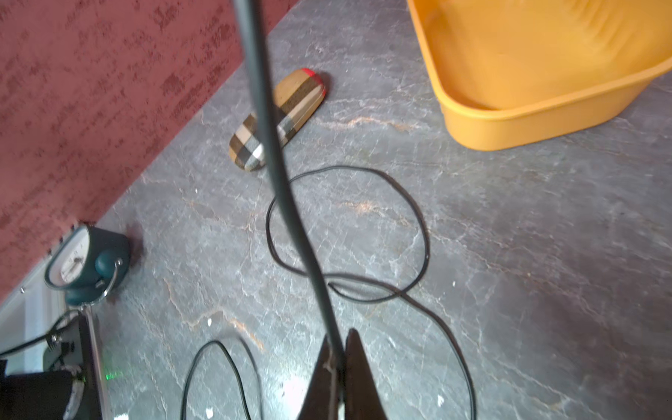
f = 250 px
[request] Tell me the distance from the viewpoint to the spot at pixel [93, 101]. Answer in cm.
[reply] 42cm.
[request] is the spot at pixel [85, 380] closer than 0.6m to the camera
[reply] yes
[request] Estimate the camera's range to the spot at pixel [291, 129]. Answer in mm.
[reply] Approximately 337mm.
